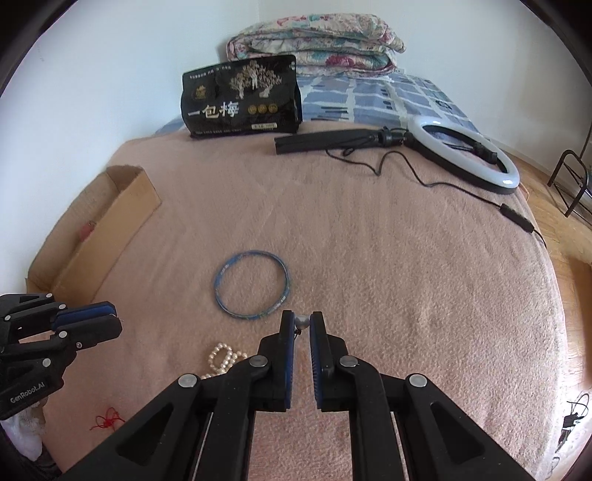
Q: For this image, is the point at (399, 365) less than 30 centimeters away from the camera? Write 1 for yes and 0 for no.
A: 1
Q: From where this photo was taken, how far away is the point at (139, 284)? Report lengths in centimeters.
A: 21.2
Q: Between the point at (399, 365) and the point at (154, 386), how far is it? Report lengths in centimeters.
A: 21.0
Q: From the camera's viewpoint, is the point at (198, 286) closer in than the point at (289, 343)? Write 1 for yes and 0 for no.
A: 0
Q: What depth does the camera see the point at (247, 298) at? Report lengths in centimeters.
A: 19.6
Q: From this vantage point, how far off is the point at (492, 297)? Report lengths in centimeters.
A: 16.7
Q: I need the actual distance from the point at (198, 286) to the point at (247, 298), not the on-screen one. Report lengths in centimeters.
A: 5.4
